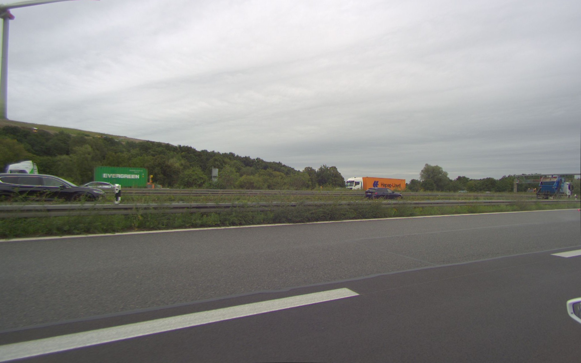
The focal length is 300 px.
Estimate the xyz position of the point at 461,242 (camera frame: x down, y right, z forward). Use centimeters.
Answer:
(152, 455, 802)

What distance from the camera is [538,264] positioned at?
5817 millimetres

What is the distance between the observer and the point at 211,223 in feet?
32.5

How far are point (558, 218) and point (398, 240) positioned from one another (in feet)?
41.8

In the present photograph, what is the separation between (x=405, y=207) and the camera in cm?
1547

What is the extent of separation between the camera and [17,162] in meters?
53.0

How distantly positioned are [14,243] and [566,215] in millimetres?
24251

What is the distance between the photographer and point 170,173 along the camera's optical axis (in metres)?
75.8

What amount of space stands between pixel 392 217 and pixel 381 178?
53.5 metres

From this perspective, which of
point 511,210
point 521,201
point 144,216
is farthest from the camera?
point 521,201

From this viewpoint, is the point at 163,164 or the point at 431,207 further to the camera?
the point at 163,164

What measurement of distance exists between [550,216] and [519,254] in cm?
1265

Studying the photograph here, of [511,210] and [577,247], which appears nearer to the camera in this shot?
[577,247]

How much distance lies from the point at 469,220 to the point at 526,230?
2880 millimetres

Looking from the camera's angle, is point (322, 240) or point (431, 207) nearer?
point (322, 240)

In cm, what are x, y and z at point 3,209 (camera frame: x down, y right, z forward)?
(63, -728, 751)

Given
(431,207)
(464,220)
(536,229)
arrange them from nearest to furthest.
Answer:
(536,229)
(464,220)
(431,207)

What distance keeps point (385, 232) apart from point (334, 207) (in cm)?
373

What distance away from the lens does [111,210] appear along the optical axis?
28.8ft

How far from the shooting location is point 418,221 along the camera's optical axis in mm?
12383

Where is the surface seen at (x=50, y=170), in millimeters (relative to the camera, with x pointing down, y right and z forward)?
(-1467, -28319, 34797)

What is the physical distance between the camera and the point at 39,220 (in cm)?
780

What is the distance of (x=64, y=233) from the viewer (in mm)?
7703
